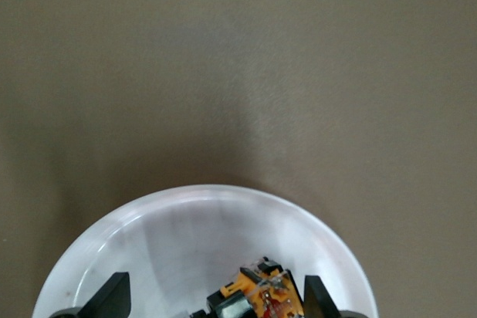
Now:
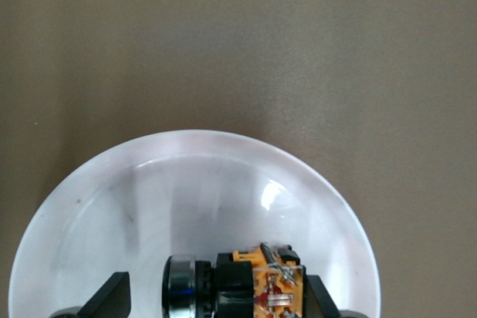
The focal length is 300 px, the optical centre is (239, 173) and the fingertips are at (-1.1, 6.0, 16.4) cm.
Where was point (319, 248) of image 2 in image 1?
[297, 250]
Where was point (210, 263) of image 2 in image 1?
[204, 310]
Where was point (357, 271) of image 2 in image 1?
[339, 260]
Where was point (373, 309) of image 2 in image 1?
[364, 292]
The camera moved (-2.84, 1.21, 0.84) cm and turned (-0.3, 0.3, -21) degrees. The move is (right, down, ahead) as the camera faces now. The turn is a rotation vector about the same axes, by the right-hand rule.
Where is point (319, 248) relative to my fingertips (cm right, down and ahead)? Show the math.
In image 1: (297, 250)
Lens distortion: small
With the camera's turn undone = (297, 250) rotated by (0.3, -0.3, 21) degrees = (264, 264)
Shift in x = 264 - 319 = -55 px
Pixels from centre = 264 - 239 = 25 px
Depth = (focal length * move right - pixels from centre * move ahead) / shift = (300 * (-2.84) - 25 * 0.84) / (-55) = (-852 - 21) / (-55) = -873 / (-55) = 15.9 cm
Right of the camera = (x - centre x) * depth / focal length = (319 - 239) * 15.9 / 300 = 4.2 cm
Down from the camera = (y - centre y) * depth / focal length = (248 - 173) * 15.9 / 300 = 4.0 cm
Offset = (right, down, depth) - fingertips = (4.2, 4.0, 15.9) - (-1.1, 6.0, 16.4) = (5.3, -2.0, -0.5) cm
Is that point where the fingertips would close? no
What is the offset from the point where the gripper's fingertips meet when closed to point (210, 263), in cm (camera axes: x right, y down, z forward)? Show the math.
In image 1: (204, 310)
Lens distortion: small
With the camera's turn undone = (204, 310) rotated by (0.3, -0.3, 21) degrees = (156, 286)
Shift in x = 156 - 210 = -54 px
Pixels from centre = 156 - 239 = -83 px
Depth = (focal length * move right - pixels from centre * move ahead) / shift = (300 * (-2.84) - (-83) * 0.84) / (-54) = (-852 - (-69.72)) / (-54) = -782.28 / (-54) = 14.5 cm
Right of the camera = (x - centre x) * depth / focal length = (210 - 239) * 14.5 / 300 = -1.4 cm
Down from the camera = (y - centre y) * depth / focal length = (263 - 173) * 14.5 / 300 = 4.3 cm
Offset = (right, down, depth) - fingertips = (-1.4, 4.3, 14.5) - (-1.1, 6.0, 16.4) = (-0.3, -1.7, -1.9) cm
Is that point where the fingertips would close? no
